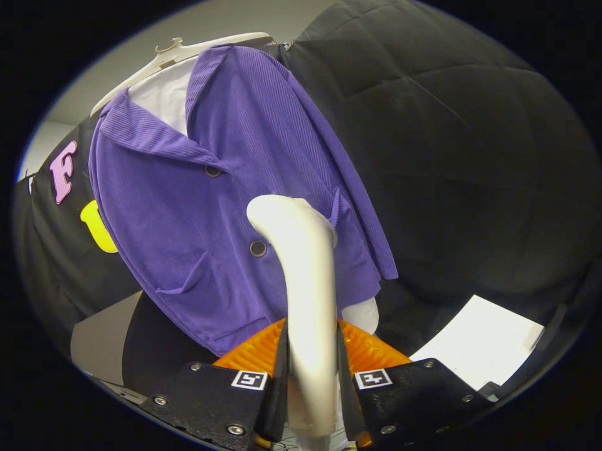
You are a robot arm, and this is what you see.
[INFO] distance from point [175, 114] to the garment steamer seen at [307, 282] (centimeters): 30.0
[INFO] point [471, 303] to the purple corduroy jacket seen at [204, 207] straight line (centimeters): 80.9
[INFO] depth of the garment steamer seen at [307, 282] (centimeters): 11.8
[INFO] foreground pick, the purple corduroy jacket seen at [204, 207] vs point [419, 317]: purple corduroy jacket seen at [204, 207]
